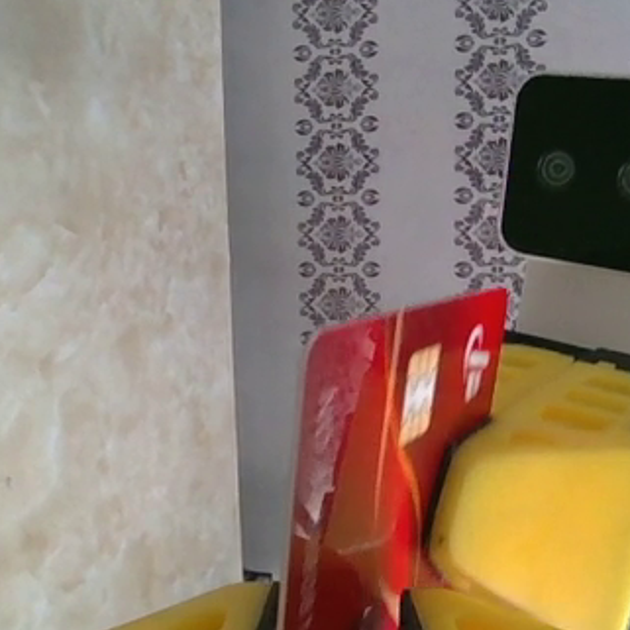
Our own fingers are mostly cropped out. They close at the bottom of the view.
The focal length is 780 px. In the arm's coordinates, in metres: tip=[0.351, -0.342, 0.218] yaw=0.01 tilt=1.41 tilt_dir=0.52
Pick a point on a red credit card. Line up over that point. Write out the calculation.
Red credit card: pixel (379, 454)
Going straight down, the gripper lands at: (343, 623)
Offset right in the image ≈ -0.010 m (measured in the arm's xy plane; from this camera angle, the point appears right of the landing spot)
Offset up in the image ≈ 0.021 m
Image right, in the arm's axes = (cos(yaw), sin(yaw)) = (cos(0.01), sin(0.01)) = (1.000, 0.010)
Image up, in the arm's axes = (-sin(yaw), cos(yaw)) = (-0.010, 1.000)
Move = offset right * image right + offset up * image up = -0.010 * (1.000, 0.010) + 0.021 * (-0.010, 1.000) = (-0.010, 0.021) m
Goal = tip + move = (0.351, -0.342) + (-0.010, 0.021) = (0.341, -0.321) m
Length of the move = sqrt((-0.010)^2 + 0.021^2) = 0.023 m
Lined up to begin with (within 0.02 m)? 0.023 >= 0.02, so no
